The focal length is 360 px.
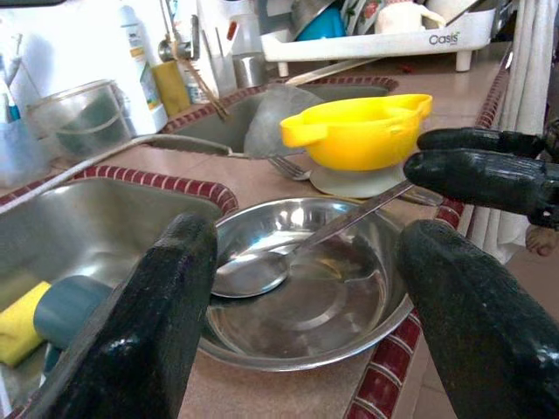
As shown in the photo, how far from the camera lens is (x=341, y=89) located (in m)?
0.75

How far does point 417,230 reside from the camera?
3.86 inches

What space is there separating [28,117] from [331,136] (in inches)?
16.44

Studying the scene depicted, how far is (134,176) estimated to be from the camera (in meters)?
0.45

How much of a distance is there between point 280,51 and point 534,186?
2.381ft

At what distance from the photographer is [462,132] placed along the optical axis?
235mm

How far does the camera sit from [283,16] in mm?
874

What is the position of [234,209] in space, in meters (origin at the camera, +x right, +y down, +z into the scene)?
(-0.045, 0.001, 0.336)

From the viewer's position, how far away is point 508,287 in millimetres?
67

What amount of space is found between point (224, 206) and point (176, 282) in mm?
288

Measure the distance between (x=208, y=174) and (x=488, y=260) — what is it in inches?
14.42

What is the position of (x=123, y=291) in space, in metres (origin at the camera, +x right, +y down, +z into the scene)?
(-0.029, 0.016, 0.065)

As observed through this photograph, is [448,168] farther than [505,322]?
Yes

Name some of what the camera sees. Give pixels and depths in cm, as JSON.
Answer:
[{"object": "white dish rack", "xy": [384, 39], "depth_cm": 67.1}]

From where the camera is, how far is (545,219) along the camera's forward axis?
176mm

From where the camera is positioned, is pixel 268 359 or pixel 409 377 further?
pixel 409 377

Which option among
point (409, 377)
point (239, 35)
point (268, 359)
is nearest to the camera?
point (268, 359)

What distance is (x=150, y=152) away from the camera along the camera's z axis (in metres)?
0.51
